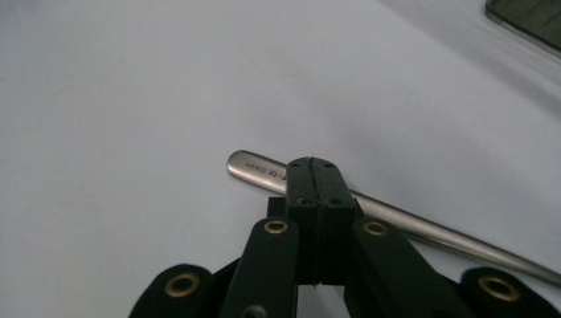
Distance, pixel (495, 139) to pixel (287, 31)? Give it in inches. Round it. It's about 4 inches.
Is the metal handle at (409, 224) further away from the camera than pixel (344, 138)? No
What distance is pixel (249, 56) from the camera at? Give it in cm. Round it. Maybe 15 centimetres.
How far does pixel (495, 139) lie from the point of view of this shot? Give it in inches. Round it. Approximately 5 inches.
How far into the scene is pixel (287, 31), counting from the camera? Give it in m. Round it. It's about 0.16 metres away.
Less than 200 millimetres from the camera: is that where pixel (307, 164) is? Yes
